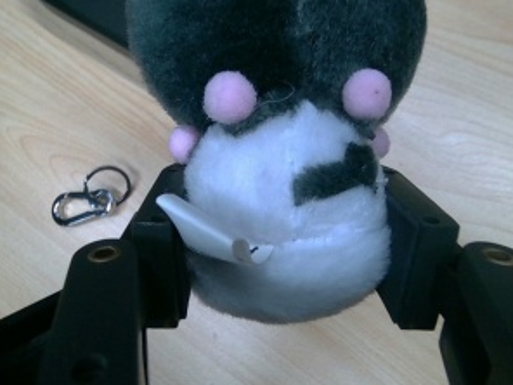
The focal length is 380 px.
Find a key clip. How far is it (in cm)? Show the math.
Position in the image: (101, 200)
Edges: (83, 188), (104, 216)
Size in the image = √((104 − 83)² + (216 − 188)²) = 35 px
Physical size ≈ 2.3 cm
Depth = focal length × physical size ÷ size in the image = 380 × 2.3 ÷ 35 = 25.0 cm
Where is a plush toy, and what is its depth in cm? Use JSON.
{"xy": [274, 51], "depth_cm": 7.1}
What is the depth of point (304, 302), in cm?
7.7
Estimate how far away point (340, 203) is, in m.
0.075
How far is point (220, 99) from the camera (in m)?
0.070
